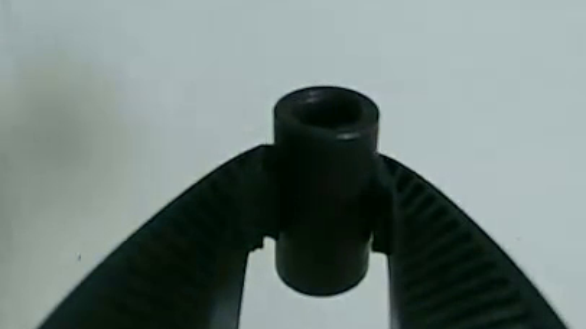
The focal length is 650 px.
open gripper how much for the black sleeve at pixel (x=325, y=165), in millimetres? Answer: Approximately 21 millimetres
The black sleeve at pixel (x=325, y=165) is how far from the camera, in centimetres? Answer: Approximately 11.9 centimetres
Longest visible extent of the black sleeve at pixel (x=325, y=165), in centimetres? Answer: Approximately 4.3 centimetres
